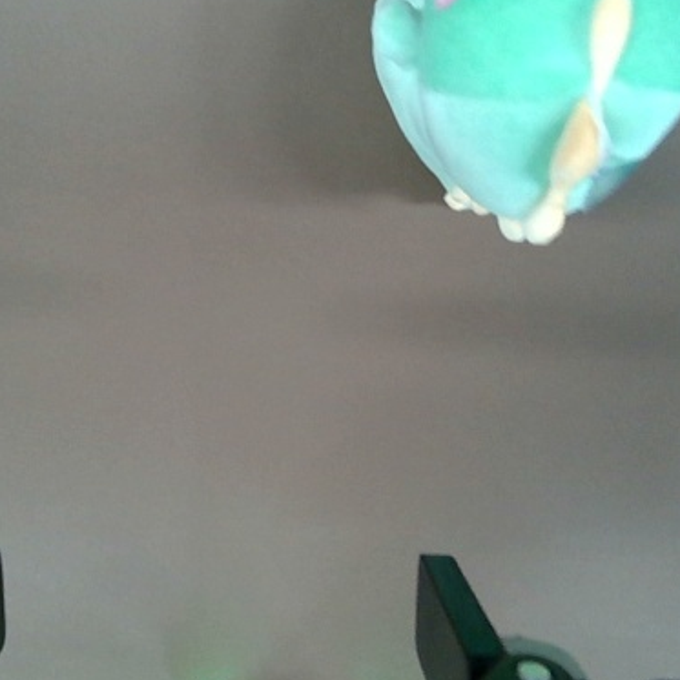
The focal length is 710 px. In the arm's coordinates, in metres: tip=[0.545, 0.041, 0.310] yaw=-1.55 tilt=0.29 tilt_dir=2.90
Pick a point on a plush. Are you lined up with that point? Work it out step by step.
Plush: at (540, 64)
Going straight down, the gripper lands at: (279, 217)
Gap right in the image: about 0.098 m
Gap up in the image: about 0.103 m
Image right, in the arm's axes = (cos(yaw), sin(yaw)) = (cos(-1.55), sin(-1.55)) = (0.021, -1.000)
Image up, in the arm's axes = (-sin(yaw), cos(yaw)) = (1.000, 0.021)
Move = gap right * image right + gap up * image up = 0.098 * (0.021, -1.000) + 0.103 * (1.000, 0.021) = (0.105, -0.096) m
Goal = tip + move = (0.545, 0.041) + (0.105, -0.096) = (0.650, -0.055) m
Length of the move = sqrt(0.105^2 + (-0.096)^2) = 0.142 m
Lined up (within 0.02 m)? 0.142 >= 0.02, so no
